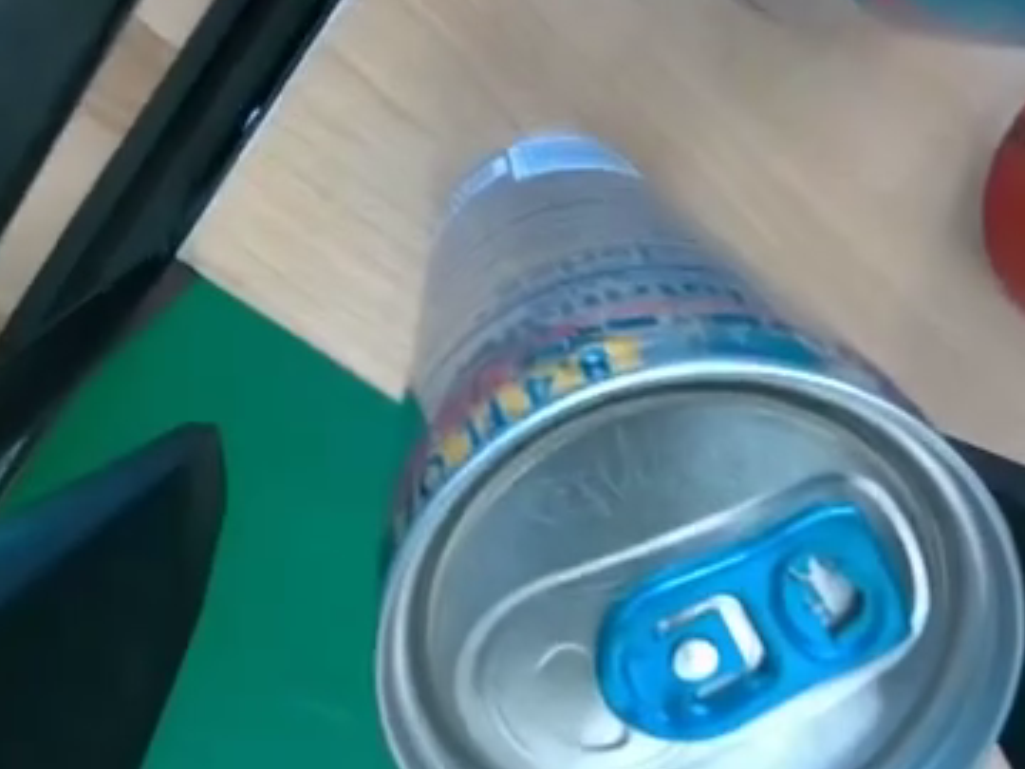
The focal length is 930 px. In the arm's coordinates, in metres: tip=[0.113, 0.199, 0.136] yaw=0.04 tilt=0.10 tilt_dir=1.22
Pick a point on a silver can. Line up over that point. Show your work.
Silver can: pixel (704, 619)
Going straight down, the gripper lands at: (560, 467)
Error right in the picture: about 0.006 m
Error up in the picture: about 0.004 m
Picture right, in the arm's axes = (cos(yaw), sin(yaw)) = (cos(0.04), sin(0.04)) = (0.999, 0.040)
Picture up, in the arm's axes = (-sin(yaw), cos(yaw)) = (-0.040, 0.999)
Move = error right * picture right + error up * picture up = 0.006 * (0.999, 0.040) + 0.004 * (-0.040, 0.999) = (0.006, 0.004) m
Goal = tip + move = (0.113, 0.199) + (0.006, 0.004) = (0.119, 0.203) m
Distance to move = sqrt(0.006^2 + 0.004^2) = 0.007 m
Lined up before moving (within 0.02 m)? 0.007 < 0.02, so yes
